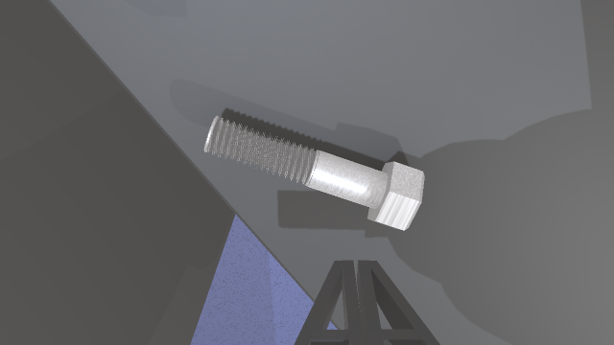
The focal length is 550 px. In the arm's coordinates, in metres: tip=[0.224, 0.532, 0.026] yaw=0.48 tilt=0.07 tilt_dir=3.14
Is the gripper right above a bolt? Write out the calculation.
Bolt: pixel (327, 172)
Going straight down, the gripper lands at: (352, 179)
Gap right in the picture ≈ -0.007 m
Gap up in the picture ≈ 0.002 m
Picture right, in the arm's axes = (cos(yaw), sin(yaw)) = (cos(0.48), sin(0.48)) = (0.887, 0.462)
Picture up, in the arm's axes = (-sin(yaw), cos(yaw)) = (-0.462, 0.887)
Move = gap right · picture right + gap up · picture up = -0.007 · (0.887, 0.462) + 0.002 · (-0.462, 0.887) = (-0.007, -0.001) m
Goal = tip + move = (0.224, 0.532) + (-0.007, -0.001) = (0.217, 0.531) m
Distance to move = √((-0.007)² + (-0.001)²) = 0.007 m
Lined up (within 0.02 m)? 0.007 < 0.02, so yes
